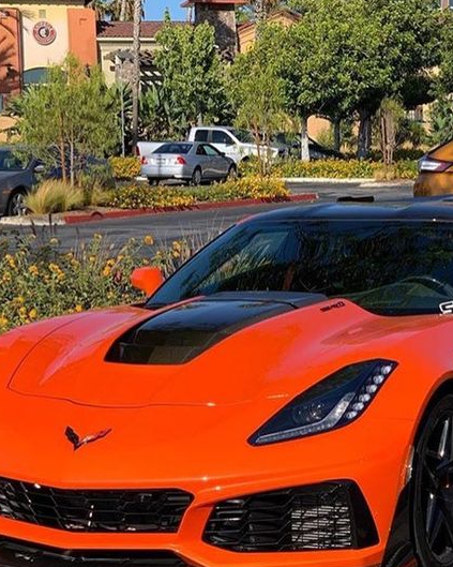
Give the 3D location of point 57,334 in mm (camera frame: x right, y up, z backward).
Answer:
(-662, -201, -5263)

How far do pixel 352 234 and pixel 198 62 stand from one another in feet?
187

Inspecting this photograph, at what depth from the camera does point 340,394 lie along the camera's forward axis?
14.4 feet

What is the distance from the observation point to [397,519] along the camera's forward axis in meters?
4.26

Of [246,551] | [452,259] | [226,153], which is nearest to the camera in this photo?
[246,551]

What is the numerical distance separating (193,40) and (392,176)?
21.0 m

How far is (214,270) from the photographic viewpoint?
594 cm

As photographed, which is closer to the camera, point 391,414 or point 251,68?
point 391,414

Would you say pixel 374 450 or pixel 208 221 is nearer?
pixel 374 450

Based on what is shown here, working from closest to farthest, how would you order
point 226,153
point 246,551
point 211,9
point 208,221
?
point 246,551
point 208,221
point 226,153
point 211,9

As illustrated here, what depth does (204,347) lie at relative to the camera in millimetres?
4772

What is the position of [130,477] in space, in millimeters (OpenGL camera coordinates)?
(-298, -601, -4155)

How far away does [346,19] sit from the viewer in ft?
166

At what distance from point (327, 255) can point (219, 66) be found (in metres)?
57.2

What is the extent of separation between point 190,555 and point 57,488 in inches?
18.5

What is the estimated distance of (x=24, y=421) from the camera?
4.55 m

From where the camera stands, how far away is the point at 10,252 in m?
10.4

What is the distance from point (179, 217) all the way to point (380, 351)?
22151mm

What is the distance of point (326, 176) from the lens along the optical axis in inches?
1810

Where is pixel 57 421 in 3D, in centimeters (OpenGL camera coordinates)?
(-56, -46, -449)

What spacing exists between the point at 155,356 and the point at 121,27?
64.2 meters

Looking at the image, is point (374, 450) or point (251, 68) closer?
point (374, 450)

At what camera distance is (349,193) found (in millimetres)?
36461
